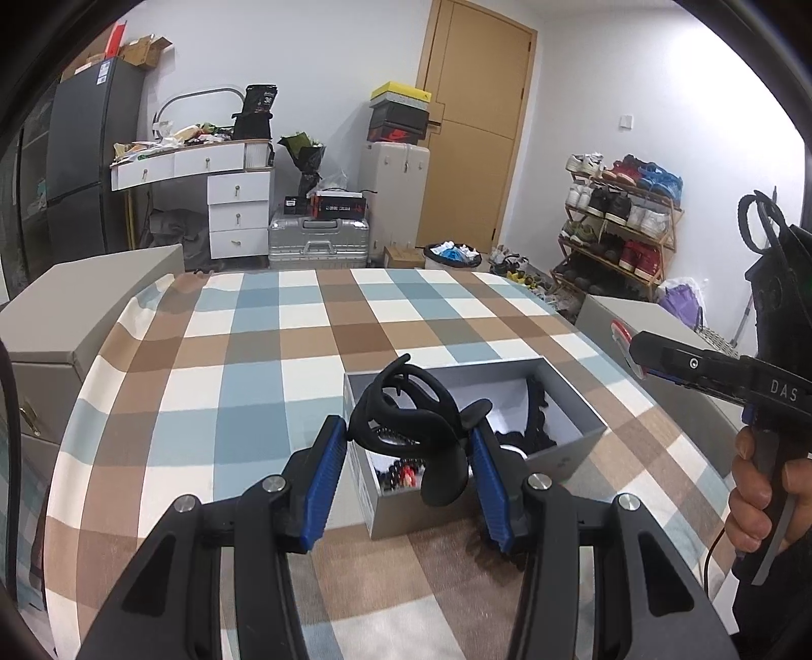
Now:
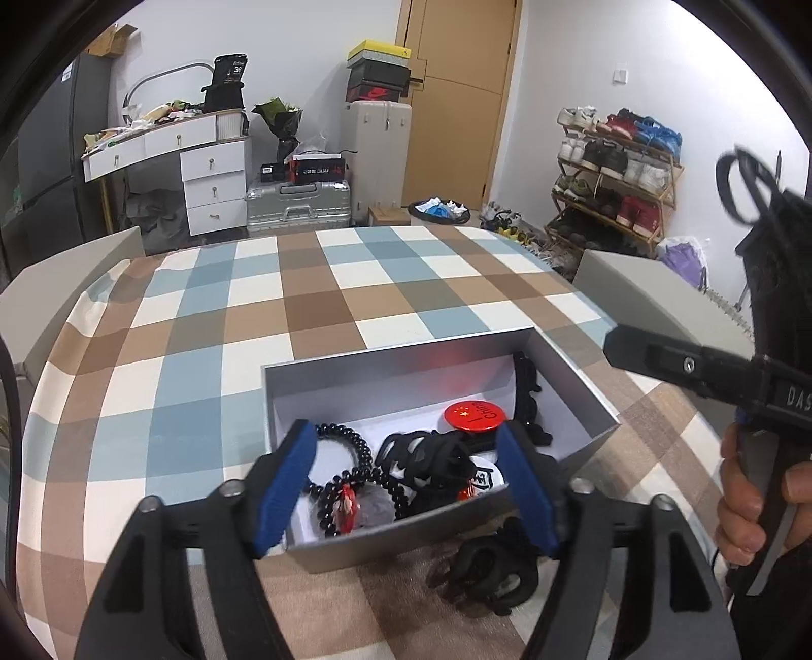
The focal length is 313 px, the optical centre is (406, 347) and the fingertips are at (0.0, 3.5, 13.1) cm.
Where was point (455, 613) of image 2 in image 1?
[488, 573]
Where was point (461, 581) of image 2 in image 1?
[490, 548]
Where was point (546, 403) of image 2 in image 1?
[552, 415]
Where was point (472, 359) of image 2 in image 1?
[492, 381]
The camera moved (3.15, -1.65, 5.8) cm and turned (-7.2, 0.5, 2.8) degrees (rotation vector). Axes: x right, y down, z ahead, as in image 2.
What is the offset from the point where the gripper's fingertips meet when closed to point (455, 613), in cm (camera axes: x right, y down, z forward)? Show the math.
Same point in image 1: (488, 573)
Lens distortion: too large to triangulate
Depth by eye ≈ 11.7 cm
Right of the camera ≈ 2.6 cm
Down from the camera ≈ 13.8 cm
Offset = (right, down, depth) - fingertips = (2.6, 13.8, 11.7) - (0.0, 3.5, 13.1) = (2.6, 10.3, -1.4) cm
If I closed now, would that point be between the fingertips? no
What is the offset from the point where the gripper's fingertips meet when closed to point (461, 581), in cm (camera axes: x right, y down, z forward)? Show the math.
Same point in image 1: (490, 548)
Lens distortion: too large to triangulate
Depth by eye ≈ 11.5 cm
Right of the camera ≈ 2.6 cm
Down from the camera ≈ 11.0 cm
Offset = (right, down, depth) - fingertips = (2.6, 11.0, 11.5) - (0.0, 3.5, 13.1) = (2.6, 7.5, -1.6) cm
If I closed now, would that point be between the fingertips? no
